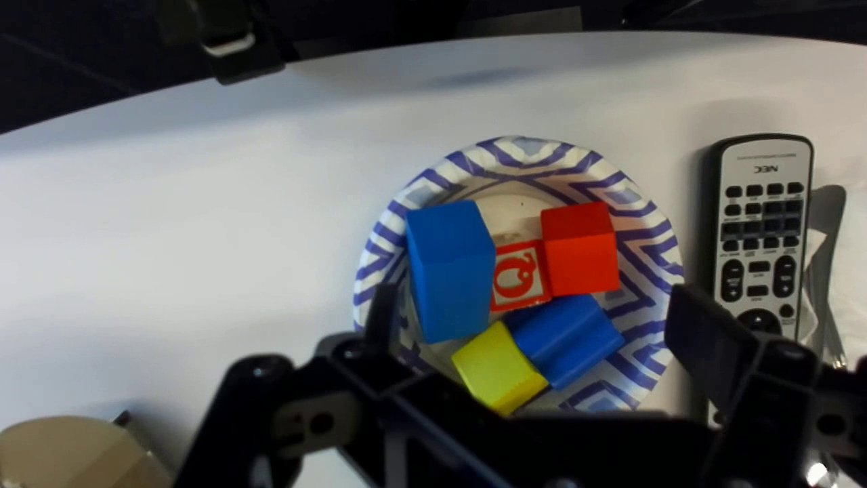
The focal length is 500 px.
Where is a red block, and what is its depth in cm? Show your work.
Position in the image: (580, 253)
Opposite edges: (572, 206), (584, 293)
Apparent size = sqrt((584 - 572)^2 + (293 - 206)^2) = 88 px
True size ≈ 4.2 cm
Depth = focal length * true size / apparent size = 500 * 4.2 / 88 = 23.9 cm
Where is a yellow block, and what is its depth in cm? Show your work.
Position in the image: (498, 367)
Opposite edges: (473, 340), (522, 405)
Apparent size = sqrt((522 - 473)^2 + (405 - 340)^2) = 81 px
True size ≈ 3.9 cm
Depth = focal length * true size / apparent size = 500 * 3.9 / 81 = 24.1 cm
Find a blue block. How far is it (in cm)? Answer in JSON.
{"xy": [450, 278], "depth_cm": 21.3}
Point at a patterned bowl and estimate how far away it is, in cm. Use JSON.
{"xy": [532, 150], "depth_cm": 22.5}
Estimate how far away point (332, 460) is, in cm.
26.9
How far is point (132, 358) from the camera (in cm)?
24.9
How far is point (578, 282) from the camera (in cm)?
23.7
